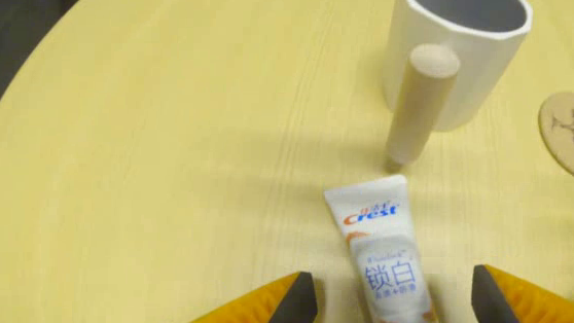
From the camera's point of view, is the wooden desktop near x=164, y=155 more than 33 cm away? no
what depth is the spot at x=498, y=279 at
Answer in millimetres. 106 mm
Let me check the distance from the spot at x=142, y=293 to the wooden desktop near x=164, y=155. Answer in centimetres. 10.3 cm
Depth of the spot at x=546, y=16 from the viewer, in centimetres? 24.6 cm
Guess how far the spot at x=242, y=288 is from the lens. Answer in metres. 0.174 m
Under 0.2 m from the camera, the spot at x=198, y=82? no
